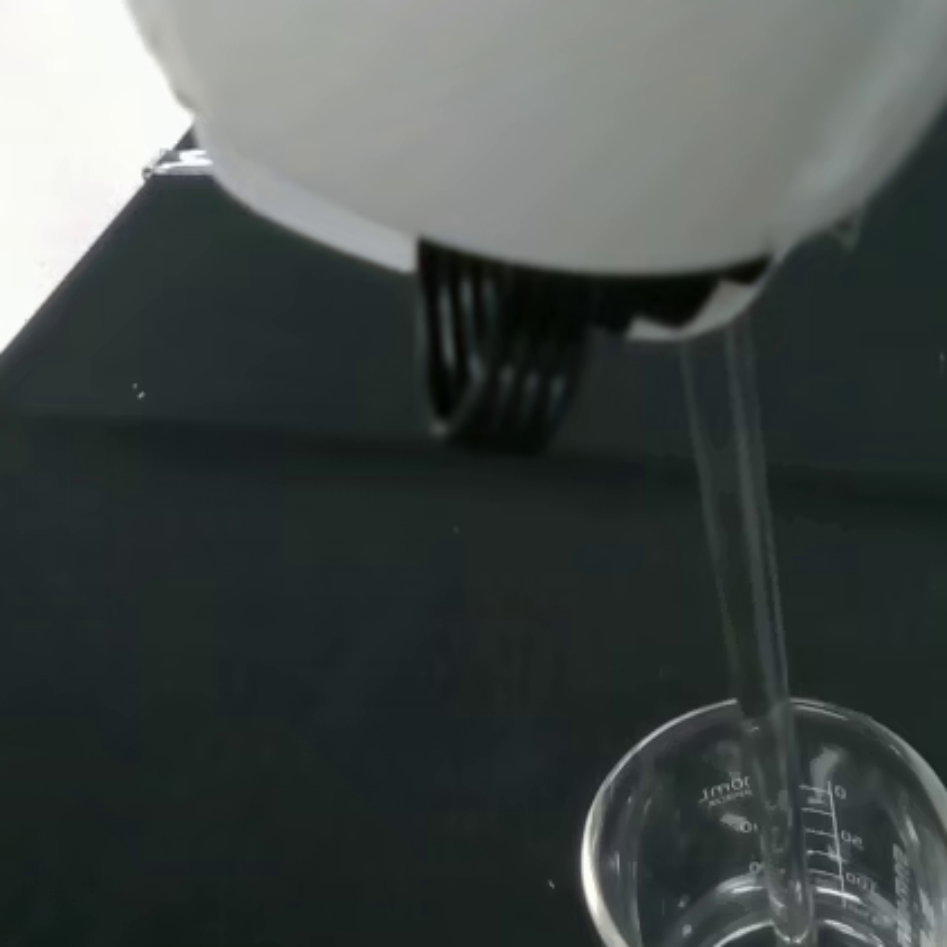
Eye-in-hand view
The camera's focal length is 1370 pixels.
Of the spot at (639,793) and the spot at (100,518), the spot at (100,518) is lower.
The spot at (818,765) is 8 cm above the tabletop.
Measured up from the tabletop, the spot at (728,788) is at 7 cm.
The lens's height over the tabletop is 32 cm.
